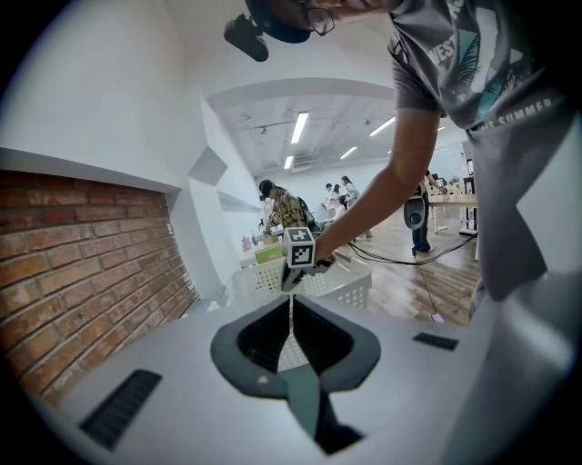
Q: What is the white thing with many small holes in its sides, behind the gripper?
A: A plastic basket
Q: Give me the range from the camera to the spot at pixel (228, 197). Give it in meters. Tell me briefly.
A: The spot at pixel (228, 197) sits about 1.55 m away.
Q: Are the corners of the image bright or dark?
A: The corners of the image are dark.
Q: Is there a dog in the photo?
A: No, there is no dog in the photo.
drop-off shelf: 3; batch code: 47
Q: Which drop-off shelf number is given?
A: Shelf 3
